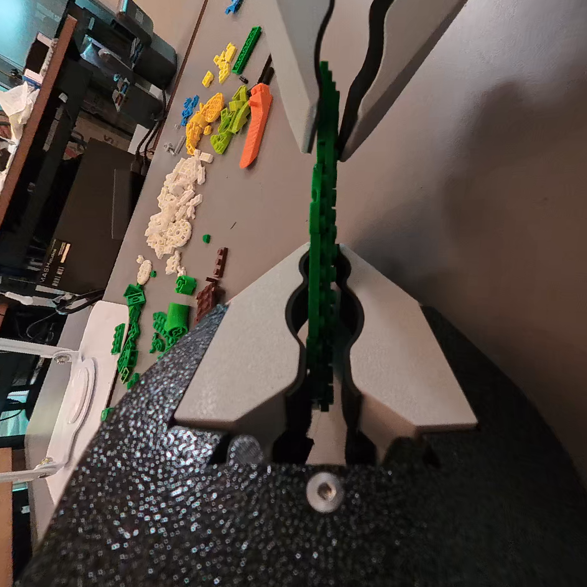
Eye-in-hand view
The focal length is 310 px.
From this vantage point, how far off is the point at <414, 364>? Give it in inches. -> 2.9 inches
Is the point at <308, 115> out past 8 inches from the camera? -> no
How do the point at <2, 215> and the point at <493, 111> compare, which is closer to the camera? -> the point at <493, 111>
